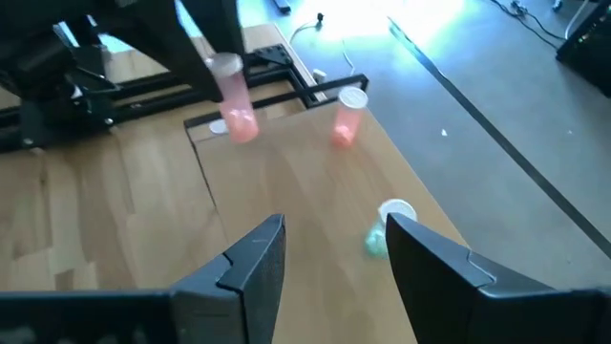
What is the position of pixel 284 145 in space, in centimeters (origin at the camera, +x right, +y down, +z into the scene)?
(-2.9, -2.7, 32.8)

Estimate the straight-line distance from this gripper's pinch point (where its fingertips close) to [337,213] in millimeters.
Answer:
187

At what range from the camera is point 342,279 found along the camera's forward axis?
10.25 inches

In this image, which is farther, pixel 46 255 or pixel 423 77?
pixel 423 77

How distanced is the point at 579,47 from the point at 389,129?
1563 mm

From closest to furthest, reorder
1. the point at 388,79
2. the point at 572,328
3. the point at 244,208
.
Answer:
the point at 572,328 → the point at 244,208 → the point at 388,79

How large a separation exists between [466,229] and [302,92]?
3.919 feet

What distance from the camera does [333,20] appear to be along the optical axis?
7.271 ft

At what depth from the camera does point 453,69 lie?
202.7 cm

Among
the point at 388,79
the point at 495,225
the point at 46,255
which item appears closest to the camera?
the point at 46,255

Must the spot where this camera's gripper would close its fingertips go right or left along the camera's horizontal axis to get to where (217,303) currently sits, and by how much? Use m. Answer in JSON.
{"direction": "left", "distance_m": 0.024}

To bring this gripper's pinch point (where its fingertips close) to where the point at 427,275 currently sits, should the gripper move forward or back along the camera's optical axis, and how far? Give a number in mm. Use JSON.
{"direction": "back", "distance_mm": 31}

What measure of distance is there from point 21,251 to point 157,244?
162 millimetres

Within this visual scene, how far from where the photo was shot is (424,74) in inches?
77.67

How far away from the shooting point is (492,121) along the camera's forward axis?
1787mm

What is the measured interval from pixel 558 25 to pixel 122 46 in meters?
3.069

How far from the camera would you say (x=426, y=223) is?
0.299m

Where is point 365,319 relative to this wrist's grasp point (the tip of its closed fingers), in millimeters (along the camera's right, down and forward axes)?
(32, 99, 136)

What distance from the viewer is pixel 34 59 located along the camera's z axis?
1.236ft

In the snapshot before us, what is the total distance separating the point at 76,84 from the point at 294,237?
0.435 m

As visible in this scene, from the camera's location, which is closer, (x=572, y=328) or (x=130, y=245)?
(x=572, y=328)

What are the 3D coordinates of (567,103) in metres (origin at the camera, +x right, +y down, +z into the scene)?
(1.616, -0.429, 1.933)

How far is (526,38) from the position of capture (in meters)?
2.302

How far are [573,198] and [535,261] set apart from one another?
472 millimetres

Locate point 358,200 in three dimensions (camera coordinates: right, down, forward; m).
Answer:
(0.046, 0.028, 0.304)

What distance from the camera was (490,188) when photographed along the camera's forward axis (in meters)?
1.530
